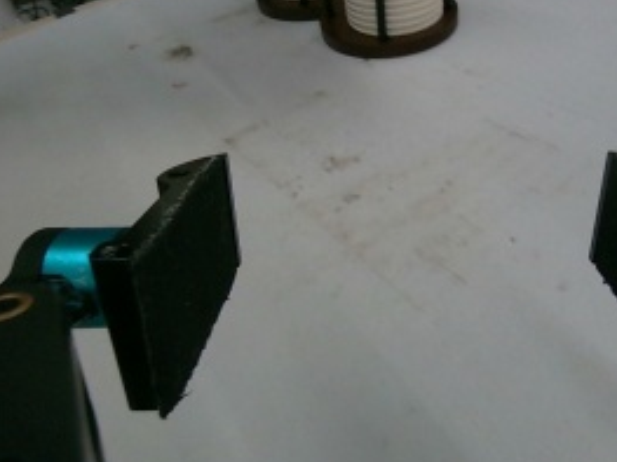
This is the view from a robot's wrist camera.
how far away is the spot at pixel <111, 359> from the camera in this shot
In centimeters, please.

22.1 centimeters

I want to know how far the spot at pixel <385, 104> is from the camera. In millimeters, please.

315 millimeters

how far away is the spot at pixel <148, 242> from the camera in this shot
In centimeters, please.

7.9 centimeters

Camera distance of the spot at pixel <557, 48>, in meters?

0.326 meters

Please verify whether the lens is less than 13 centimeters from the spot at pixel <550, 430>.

no

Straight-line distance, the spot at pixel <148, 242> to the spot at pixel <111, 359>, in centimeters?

16.1 centimeters

